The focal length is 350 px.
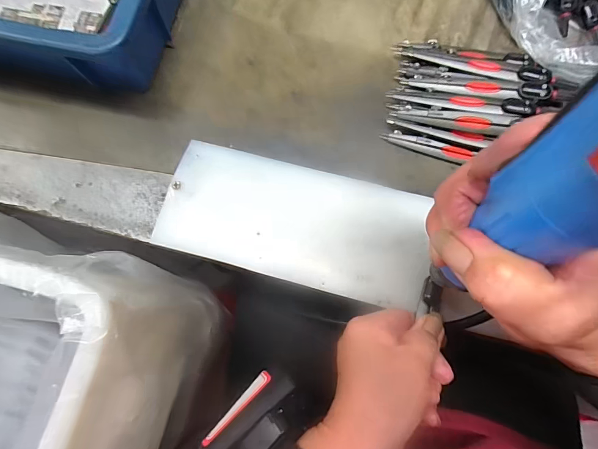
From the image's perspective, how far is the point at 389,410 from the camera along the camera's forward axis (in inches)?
7.66

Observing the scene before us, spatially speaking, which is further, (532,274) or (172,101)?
(172,101)

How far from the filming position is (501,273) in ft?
0.393

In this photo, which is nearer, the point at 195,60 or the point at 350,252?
the point at 350,252

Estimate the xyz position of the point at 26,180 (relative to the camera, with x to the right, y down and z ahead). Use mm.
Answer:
(-234, -38, 299)

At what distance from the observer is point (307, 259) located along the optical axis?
27.1 centimetres

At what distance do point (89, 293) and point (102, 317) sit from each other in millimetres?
14

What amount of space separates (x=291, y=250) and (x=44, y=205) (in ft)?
0.695

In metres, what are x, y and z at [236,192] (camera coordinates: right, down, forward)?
(-0.051, -0.026, 0.285)

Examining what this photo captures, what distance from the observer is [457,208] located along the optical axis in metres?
0.145

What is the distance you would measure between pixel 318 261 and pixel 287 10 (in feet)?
0.813

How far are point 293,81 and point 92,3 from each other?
211mm

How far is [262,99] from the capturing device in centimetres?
31.2

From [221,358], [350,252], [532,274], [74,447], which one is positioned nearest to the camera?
[532,274]

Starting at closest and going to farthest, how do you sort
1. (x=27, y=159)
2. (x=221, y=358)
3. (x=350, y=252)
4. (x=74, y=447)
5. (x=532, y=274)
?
(x=532, y=274), (x=74, y=447), (x=350, y=252), (x=27, y=159), (x=221, y=358)

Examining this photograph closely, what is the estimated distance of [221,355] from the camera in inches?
16.57

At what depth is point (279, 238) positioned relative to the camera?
27.6 cm

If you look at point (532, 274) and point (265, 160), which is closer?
point (532, 274)

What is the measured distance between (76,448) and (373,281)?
0.205m

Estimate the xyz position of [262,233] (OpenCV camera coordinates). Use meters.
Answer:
(-0.029, 0.008, 0.277)

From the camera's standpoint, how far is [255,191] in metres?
0.285

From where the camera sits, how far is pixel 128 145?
30.0 cm

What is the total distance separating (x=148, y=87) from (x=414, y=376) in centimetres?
31.1
